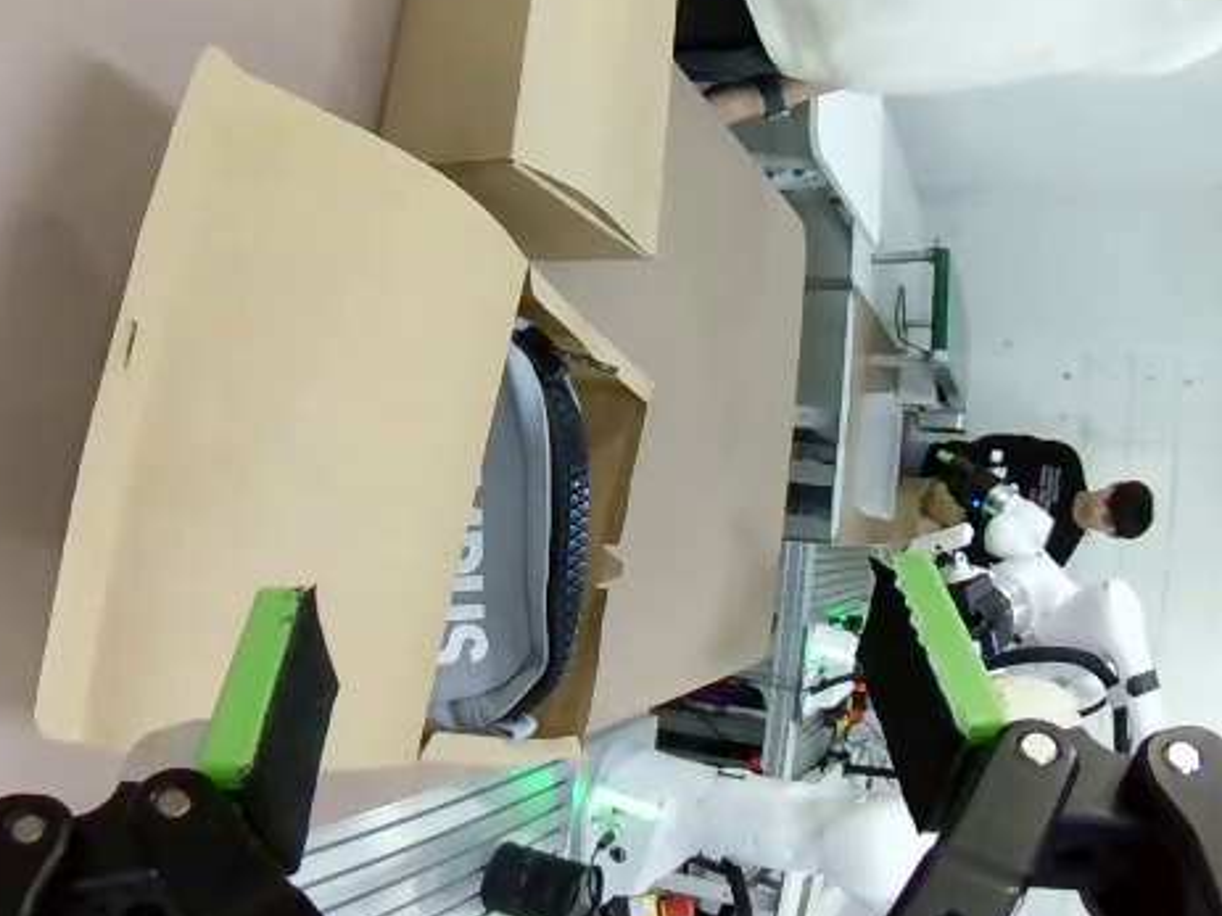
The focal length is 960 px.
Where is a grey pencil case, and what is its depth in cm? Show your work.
Location: (497, 589)
Endpoints: (490, 732), (569, 377)
Apparent size = √((569 − 490)² + (732 − 377)²) = 364 px
True size ≈ 19.0 cm
Distance from the camera = focal length × true size ÷ apparent size = 960 × 19.0 ÷ 364 = 50.1 cm
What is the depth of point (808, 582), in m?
2.023
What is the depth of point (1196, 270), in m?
2.986
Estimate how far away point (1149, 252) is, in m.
3.103
